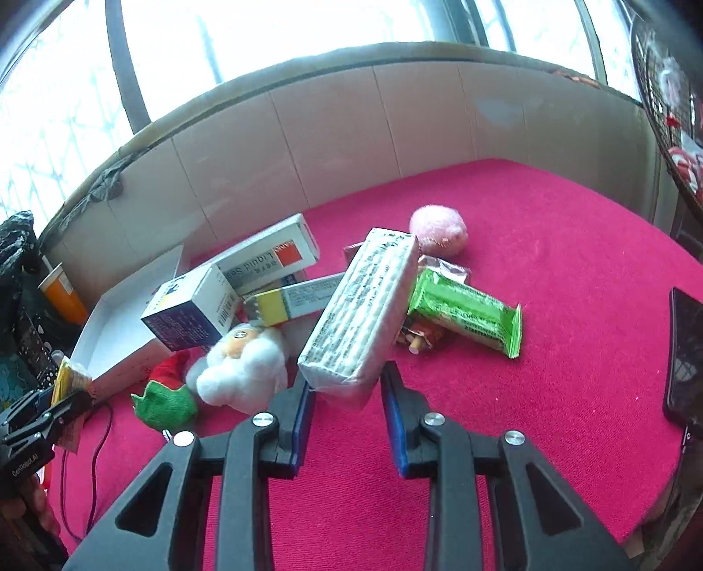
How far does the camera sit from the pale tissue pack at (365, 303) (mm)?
Roughly 100 millimetres.
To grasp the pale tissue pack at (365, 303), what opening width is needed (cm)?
Roughly 2.9 centimetres.
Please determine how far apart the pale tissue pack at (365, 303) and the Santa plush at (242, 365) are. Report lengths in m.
Roughly 0.099 metres.
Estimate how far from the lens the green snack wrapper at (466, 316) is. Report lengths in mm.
Roughly 179 millimetres.
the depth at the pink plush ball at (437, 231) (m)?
Roughly 0.249 metres.
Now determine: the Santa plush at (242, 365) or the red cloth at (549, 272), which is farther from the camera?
The red cloth.
